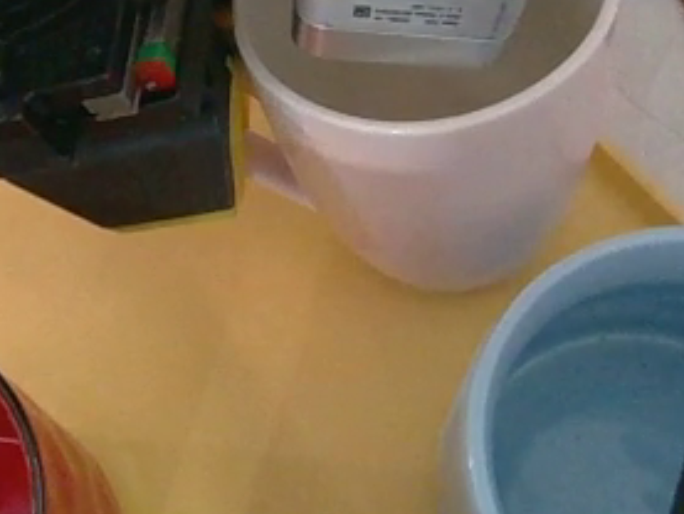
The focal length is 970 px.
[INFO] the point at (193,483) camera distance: 28 centimetres
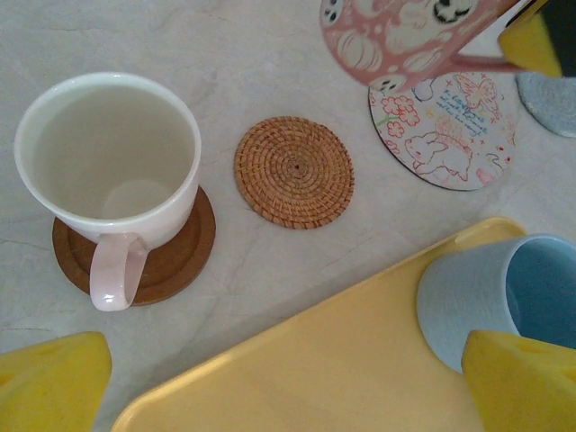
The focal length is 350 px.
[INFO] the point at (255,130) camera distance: 31 centimetres
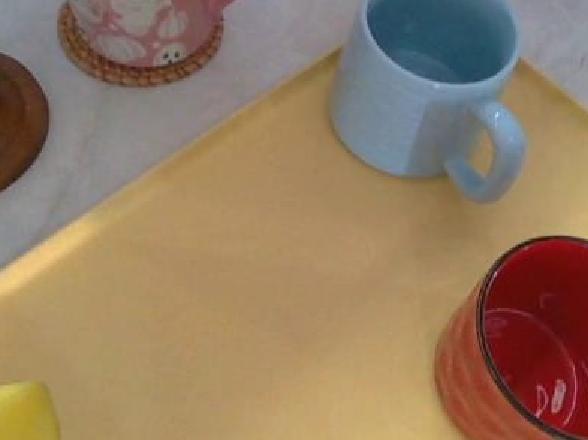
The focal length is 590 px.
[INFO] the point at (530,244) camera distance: 25 centimetres
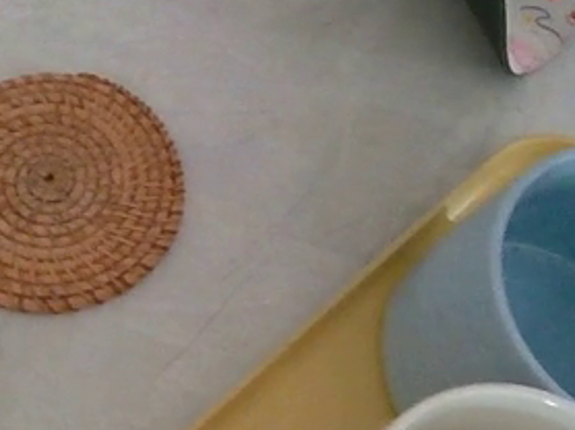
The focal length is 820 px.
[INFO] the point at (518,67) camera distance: 38 centimetres
